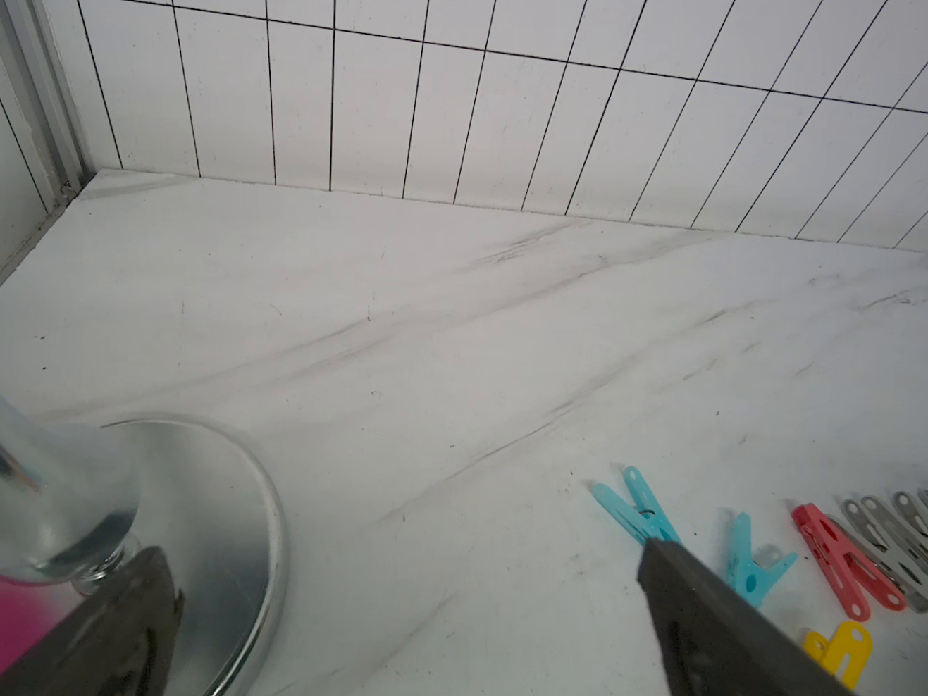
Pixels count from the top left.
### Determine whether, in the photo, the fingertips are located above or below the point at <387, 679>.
Above.

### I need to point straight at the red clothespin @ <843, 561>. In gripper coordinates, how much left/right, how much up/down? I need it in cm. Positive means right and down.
24.4, 15.2

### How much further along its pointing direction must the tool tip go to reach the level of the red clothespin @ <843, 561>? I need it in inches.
4.2

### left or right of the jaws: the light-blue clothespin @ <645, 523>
right

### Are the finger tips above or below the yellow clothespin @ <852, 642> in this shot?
Above.

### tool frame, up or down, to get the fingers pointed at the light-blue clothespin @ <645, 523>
down

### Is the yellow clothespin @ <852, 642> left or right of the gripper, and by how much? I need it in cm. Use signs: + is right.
21.3

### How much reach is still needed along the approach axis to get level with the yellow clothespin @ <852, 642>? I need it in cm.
6.6

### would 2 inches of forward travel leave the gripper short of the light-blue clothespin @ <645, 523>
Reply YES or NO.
YES.

